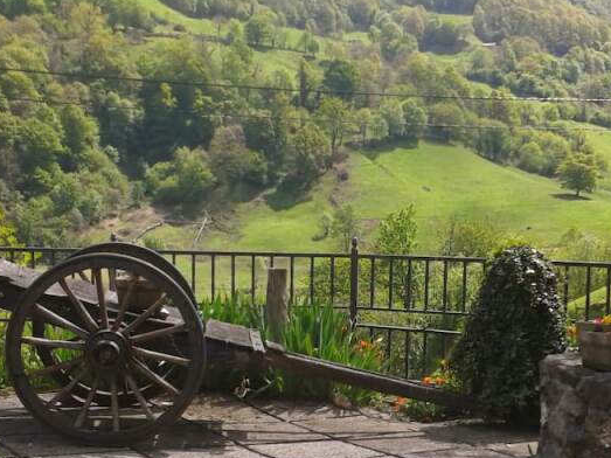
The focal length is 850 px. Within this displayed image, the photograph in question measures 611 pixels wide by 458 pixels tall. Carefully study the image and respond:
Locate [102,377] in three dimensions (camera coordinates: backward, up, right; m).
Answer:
(-4.33, -0.76, -1.03)

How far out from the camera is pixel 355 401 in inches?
215

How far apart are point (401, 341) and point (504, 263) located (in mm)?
16618

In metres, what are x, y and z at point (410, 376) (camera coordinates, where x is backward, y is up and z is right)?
(-7.56, -1.32, 0.94)

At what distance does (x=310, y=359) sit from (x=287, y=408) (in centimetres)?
63

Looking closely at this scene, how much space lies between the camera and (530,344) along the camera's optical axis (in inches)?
191

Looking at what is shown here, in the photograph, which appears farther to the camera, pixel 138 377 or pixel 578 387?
pixel 138 377

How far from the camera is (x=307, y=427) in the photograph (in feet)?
15.8

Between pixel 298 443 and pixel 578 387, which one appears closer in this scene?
pixel 578 387

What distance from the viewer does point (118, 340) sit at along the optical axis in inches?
170

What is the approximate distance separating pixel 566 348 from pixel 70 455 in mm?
2771

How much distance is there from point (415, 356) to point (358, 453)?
13954 mm

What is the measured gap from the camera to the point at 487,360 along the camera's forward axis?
4.94 meters

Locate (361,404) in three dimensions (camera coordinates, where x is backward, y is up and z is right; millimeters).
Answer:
(-5493, -1139, 363)

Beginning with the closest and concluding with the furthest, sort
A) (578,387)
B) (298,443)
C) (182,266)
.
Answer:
(578,387) → (298,443) → (182,266)

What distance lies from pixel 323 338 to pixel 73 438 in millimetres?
1955

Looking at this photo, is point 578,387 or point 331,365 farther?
point 331,365

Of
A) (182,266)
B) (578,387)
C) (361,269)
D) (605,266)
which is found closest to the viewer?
(578,387)

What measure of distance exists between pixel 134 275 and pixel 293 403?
1.53m

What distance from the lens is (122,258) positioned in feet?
14.0

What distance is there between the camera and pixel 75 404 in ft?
15.8

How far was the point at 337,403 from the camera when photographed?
5.35 m

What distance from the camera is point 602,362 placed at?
370 centimetres
